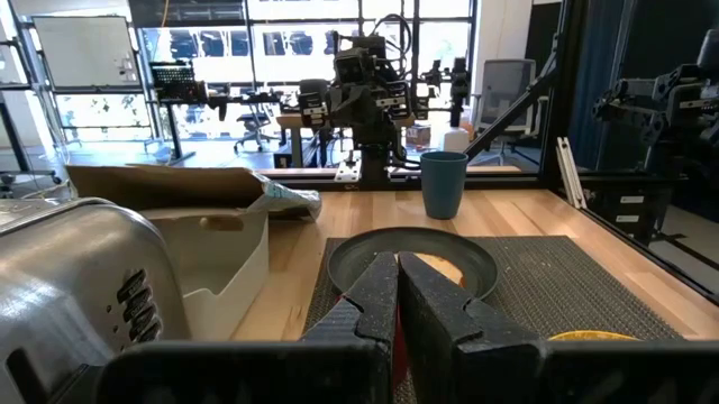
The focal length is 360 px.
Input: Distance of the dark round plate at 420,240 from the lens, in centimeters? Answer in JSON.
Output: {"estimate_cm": 50.4}
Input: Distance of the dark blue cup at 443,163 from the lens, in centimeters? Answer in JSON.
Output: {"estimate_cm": 57.6}
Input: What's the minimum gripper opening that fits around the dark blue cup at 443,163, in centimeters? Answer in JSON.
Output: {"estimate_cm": 6.8}
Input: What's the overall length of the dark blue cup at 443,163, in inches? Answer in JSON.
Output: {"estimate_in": 4.6}
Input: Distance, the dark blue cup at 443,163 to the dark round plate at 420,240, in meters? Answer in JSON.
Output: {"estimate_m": 0.144}
